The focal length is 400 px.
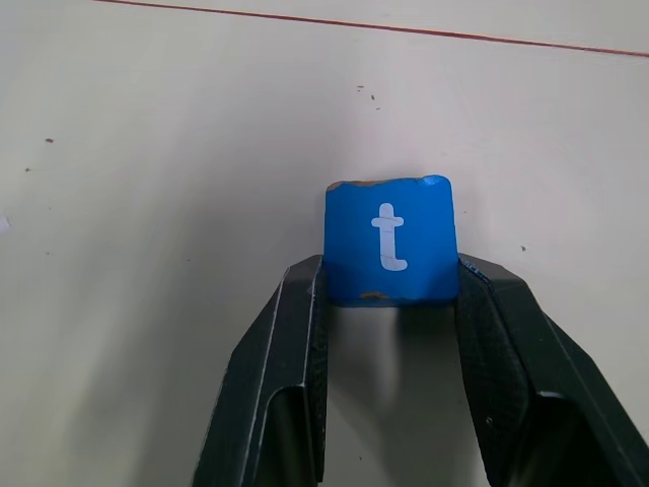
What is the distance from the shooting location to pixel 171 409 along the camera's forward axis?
94 mm

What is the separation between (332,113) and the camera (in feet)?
0.417

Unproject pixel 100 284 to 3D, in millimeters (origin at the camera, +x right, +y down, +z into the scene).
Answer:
(-59, 11, 107)

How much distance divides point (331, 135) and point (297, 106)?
0.053ft

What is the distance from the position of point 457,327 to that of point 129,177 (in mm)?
102

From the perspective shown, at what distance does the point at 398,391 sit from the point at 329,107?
87 mm

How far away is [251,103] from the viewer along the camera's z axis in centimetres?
13.0

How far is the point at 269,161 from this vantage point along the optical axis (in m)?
0.121

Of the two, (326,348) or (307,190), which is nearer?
(326,348)

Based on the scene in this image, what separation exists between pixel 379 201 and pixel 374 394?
46 mm

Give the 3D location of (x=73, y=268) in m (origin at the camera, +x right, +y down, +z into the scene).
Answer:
(-0.067, 0.007, 0.109)

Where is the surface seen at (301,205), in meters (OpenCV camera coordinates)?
(-0.005, -0.011, 0.113)

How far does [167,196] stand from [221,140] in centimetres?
2.4

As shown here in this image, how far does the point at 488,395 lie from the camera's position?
0.071m

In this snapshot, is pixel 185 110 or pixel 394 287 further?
pixel 185 110

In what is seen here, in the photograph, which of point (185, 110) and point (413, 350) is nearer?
point (413, 350)

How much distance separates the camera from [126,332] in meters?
0.101

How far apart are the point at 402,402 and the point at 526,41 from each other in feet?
0.415

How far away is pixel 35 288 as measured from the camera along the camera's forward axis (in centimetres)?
10.6

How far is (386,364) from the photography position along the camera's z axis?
0.093m

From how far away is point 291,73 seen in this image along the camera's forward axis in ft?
0.441
